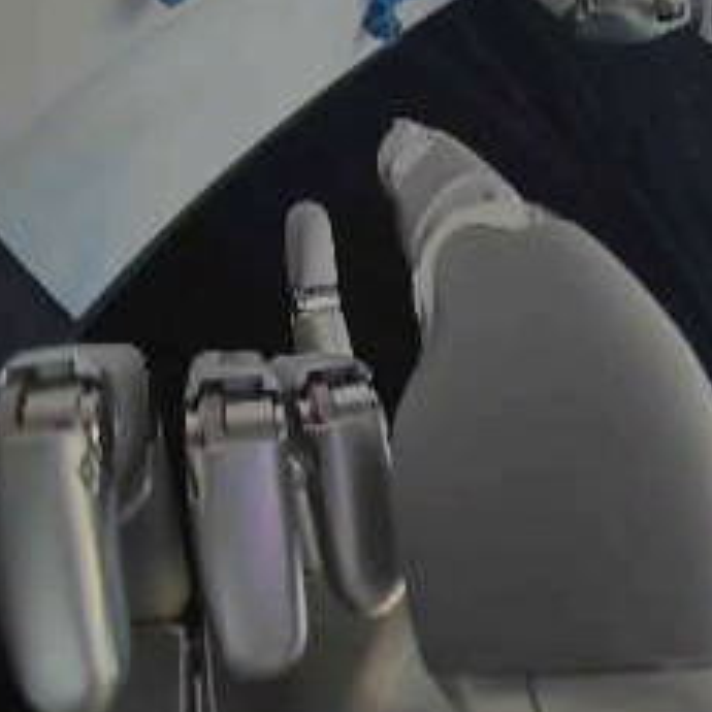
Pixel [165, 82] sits 0.142 m from the camera.
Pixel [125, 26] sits 0.105 m from the camera.
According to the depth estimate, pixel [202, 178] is 0.217 m from the camera.
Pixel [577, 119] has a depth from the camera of 0.804 m.
